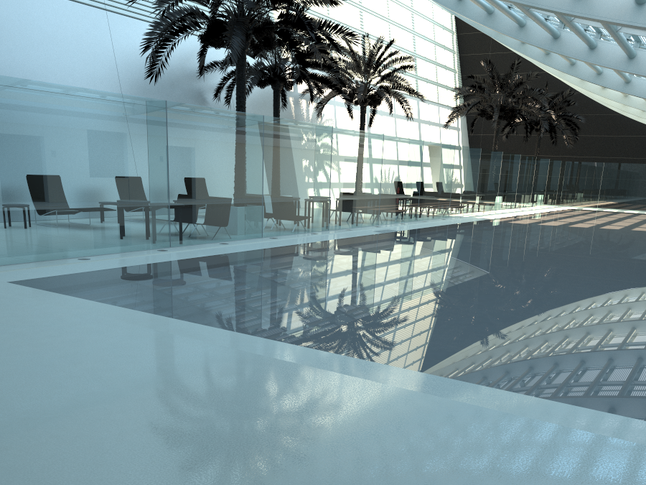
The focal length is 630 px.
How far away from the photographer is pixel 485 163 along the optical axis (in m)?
26.9

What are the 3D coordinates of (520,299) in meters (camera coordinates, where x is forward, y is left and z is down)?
(8.63, -2.74, 0.79)

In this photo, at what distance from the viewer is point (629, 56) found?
51.1 feet

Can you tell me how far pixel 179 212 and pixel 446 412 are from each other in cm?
912

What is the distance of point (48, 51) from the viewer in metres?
17.6

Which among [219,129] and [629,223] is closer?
[219,129]

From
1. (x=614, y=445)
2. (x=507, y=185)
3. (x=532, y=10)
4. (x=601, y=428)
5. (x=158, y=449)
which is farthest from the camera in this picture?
(x=507, y=185)

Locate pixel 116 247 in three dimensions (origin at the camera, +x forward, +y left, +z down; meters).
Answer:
(11.16, 3.61, 0.11)

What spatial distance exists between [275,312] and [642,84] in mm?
18531

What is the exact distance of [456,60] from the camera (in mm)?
43273

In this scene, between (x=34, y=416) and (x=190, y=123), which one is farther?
(x=190, y=123)

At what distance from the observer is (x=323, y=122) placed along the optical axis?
2855 cm

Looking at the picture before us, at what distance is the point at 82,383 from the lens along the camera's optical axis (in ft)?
14.8

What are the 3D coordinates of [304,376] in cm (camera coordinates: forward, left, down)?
(485, 15, 105)

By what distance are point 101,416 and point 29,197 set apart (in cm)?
682

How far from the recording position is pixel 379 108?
33189 millimetres

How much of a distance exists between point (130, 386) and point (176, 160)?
326 inches

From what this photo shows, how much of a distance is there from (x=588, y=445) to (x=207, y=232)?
33.8 ft

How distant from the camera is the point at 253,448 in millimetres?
3505

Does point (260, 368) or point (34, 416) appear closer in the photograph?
point (34, 416)

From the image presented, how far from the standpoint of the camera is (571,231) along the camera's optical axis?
20.7 m

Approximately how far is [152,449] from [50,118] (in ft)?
25.9

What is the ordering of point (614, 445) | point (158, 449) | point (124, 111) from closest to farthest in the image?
1. point (158, 449)
2. point (614, 445)
3. point (124, 111)
